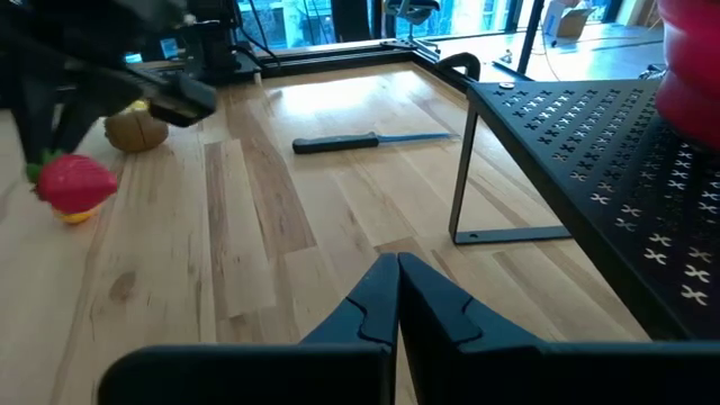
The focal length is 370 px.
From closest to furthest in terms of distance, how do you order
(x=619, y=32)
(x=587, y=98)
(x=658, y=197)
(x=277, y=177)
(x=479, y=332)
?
1. (x=479, y=332)
2. (x=658, y=197)
3. (x=587, y=98)
4. (x=277, y=177)
5. (x=619, y=32)

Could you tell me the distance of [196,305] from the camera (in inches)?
10.49

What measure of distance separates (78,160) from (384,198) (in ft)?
0.822

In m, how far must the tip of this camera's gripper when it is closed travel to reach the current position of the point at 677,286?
0.086

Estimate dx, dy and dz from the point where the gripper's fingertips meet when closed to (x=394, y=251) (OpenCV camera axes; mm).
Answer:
(13, 23, 203)

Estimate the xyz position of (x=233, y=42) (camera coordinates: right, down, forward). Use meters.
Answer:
(-0.234, -0.281, 0.634)

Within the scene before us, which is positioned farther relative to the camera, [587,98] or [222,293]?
[222,293]

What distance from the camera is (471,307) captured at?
0.229 ft

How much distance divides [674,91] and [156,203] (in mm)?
411

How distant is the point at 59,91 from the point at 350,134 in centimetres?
31.4

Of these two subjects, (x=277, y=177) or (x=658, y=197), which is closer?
(x=658, y=197)

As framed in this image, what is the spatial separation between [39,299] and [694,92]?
424 mm

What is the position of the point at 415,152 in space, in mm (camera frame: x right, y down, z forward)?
(60, -62, 449)

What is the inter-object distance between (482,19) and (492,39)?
8.74 inches

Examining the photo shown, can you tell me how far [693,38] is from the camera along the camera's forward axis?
0.152m

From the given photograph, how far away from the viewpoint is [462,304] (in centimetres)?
7.1

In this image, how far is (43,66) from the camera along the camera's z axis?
0.207 metres

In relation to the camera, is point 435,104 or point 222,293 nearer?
point 222,293

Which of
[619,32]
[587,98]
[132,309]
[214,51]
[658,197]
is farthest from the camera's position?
[619,32]

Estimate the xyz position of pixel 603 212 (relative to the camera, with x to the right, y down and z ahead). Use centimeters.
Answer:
(9.0, 0.4, 13.7)

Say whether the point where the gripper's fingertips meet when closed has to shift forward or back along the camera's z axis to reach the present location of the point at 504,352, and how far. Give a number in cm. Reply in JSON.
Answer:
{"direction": "back", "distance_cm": 6.7}

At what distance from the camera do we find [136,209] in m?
0.355

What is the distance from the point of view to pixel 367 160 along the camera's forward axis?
1.423 feet

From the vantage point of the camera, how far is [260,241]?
0.322m

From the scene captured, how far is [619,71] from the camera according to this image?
3.344 m

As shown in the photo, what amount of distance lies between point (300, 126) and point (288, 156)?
8.2 cm

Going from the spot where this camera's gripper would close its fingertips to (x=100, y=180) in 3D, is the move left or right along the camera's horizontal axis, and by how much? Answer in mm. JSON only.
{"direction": "left", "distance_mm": 156}
